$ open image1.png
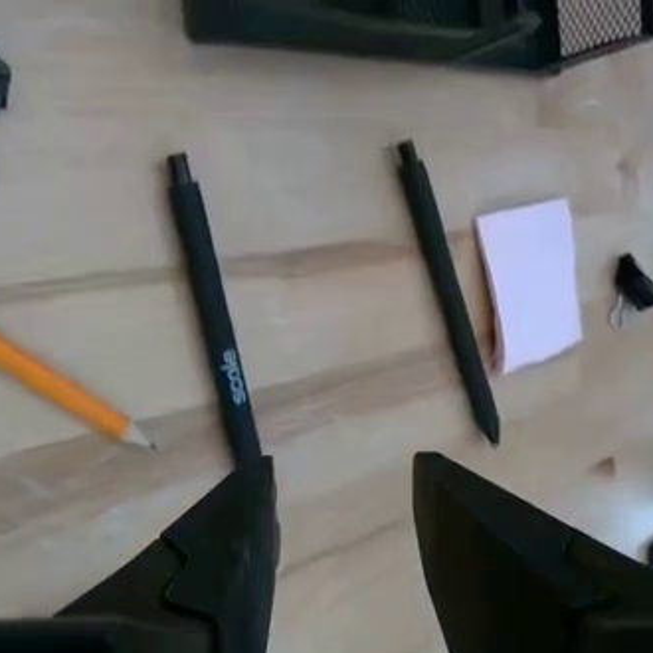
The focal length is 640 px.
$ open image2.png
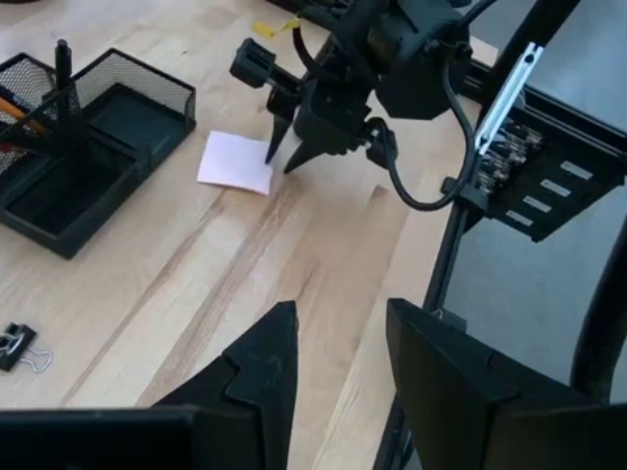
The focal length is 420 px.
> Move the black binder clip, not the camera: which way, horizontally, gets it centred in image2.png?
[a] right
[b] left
[a]
